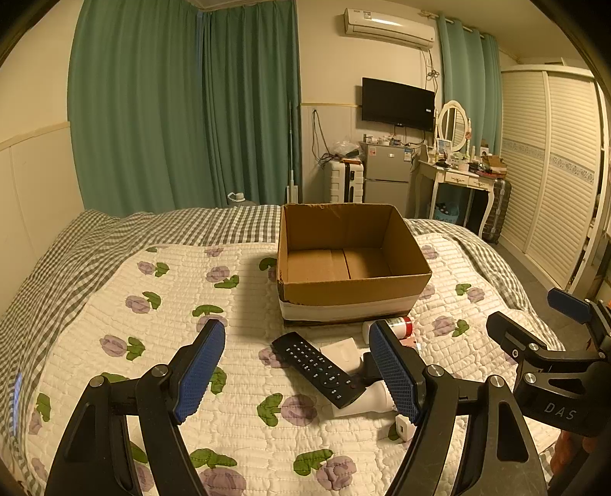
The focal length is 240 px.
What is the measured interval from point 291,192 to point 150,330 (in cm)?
214.4

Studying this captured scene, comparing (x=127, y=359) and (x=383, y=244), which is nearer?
(x=127, y=359)

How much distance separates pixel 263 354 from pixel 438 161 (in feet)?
6.903

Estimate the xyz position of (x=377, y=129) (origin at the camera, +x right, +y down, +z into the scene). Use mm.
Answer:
(679, -1116, 1956)

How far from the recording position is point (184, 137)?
5.189 feet

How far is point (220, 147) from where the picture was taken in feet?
6.913

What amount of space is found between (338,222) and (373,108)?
191.9 cm

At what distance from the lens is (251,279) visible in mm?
428

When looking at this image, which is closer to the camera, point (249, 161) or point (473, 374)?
point (473, 374)

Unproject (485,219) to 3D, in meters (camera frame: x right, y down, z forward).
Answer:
(1.786, -0.309, 1.840)

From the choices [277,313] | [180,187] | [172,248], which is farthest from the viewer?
[180,187]

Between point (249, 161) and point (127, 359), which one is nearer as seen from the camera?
point (127, 359)

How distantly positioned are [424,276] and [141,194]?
1508 mm

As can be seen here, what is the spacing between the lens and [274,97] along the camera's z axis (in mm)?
1909

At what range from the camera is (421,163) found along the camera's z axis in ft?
6.407

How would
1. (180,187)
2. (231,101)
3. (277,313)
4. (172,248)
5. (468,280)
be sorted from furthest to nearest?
(231,101)
(180,187)
(172,248)
(468,280)
(277,313)

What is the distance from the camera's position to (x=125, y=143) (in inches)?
37.02

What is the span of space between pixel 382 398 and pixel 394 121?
2.253 metres

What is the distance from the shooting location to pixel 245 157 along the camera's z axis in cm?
217.2

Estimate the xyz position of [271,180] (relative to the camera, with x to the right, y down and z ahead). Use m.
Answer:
(-0.332, -0.677, 2.296)

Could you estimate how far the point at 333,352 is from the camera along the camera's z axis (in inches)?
11.85

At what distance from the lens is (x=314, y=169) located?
7.201ft

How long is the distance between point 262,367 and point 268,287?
0.158 metres
